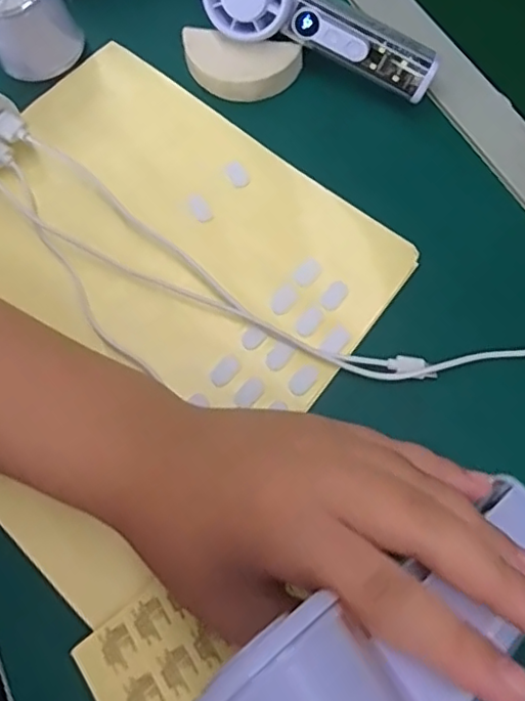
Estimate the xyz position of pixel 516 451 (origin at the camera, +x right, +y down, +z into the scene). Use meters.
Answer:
(0.133, 0.048, 0.345)

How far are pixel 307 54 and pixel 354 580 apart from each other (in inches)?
12.33

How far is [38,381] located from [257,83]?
0.219 m

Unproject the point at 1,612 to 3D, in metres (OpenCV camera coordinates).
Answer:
(-0.132, 0.125, 0.352)

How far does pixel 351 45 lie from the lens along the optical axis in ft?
1.136

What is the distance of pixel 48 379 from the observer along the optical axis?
28.2cm

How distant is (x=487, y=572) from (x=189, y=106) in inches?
11.93

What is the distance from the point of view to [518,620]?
192mm

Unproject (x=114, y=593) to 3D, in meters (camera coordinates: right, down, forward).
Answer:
(-0.067, 0.103, 0.311)

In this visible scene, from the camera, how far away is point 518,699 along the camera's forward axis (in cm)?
18.5

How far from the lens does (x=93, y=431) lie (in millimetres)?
261

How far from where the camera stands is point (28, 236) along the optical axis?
36.5cm

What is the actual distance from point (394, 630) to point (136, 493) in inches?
3.90

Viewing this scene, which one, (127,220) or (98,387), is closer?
(98,387)

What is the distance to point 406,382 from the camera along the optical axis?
13.24 inches

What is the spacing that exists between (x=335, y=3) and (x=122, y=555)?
0.330 m

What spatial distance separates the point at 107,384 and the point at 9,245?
0.490ft

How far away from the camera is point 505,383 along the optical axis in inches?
13.48

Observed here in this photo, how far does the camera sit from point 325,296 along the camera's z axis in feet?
1.138
